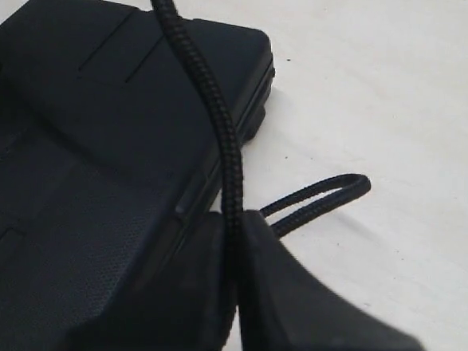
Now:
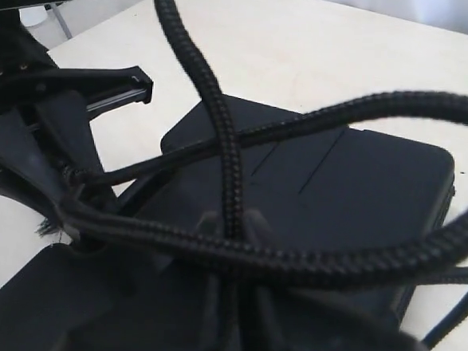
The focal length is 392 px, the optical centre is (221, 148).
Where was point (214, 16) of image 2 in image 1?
out of view
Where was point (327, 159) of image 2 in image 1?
[156, 48]
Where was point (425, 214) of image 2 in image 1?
[238, 89]
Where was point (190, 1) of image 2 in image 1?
out of view
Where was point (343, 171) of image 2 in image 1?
[169, 58]
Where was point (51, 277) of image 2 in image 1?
out of view
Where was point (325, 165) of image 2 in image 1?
[154, 54]
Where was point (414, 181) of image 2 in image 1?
[231, 61]
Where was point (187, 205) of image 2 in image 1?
[7, 104]
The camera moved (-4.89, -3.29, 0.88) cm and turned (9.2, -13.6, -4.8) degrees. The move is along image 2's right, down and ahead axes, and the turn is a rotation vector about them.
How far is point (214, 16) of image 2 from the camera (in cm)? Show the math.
In image 1: out of view, so can't triangulate
Depth by eye ≈ 62.3 cm
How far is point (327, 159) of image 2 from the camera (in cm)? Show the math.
In image 1: (156, 48)
Lens distortion: small
Without the rotation = (156, 48) rotated by (-9.2, 13.6, 4.8) degrees = (256, 113)
Disparity in x = 256 - 327 = -71 px
Pixels from centre = 256 - 221 = 35 px
Depth = (focal length × move right - pixels from centre × move ahead) / disparity = (392 × (-4.89) - 35 × 0.88) / (-71) = (-1916.88 - 30.8) / (-71) = -1947.68 / (-71) = 27.4 cm
